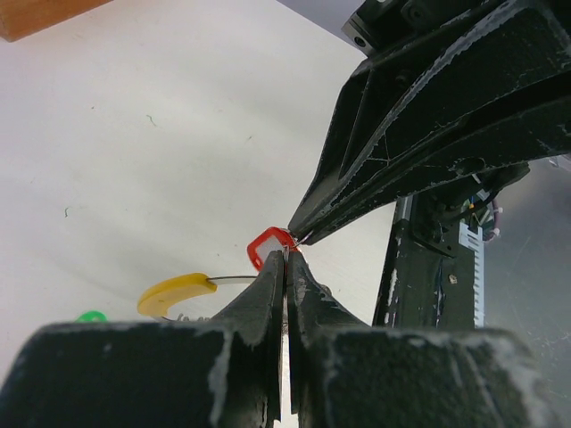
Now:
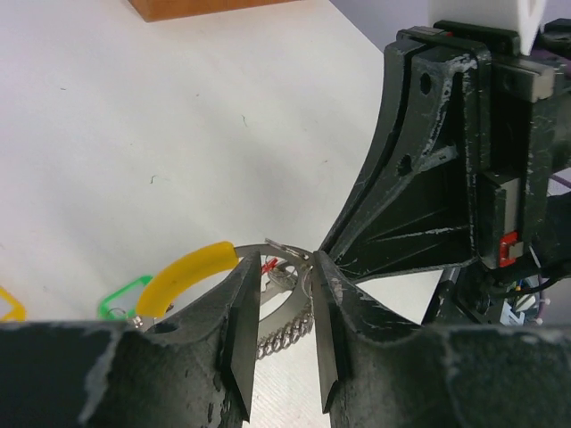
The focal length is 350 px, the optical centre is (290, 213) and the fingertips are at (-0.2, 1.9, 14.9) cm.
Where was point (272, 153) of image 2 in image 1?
[192, 145]
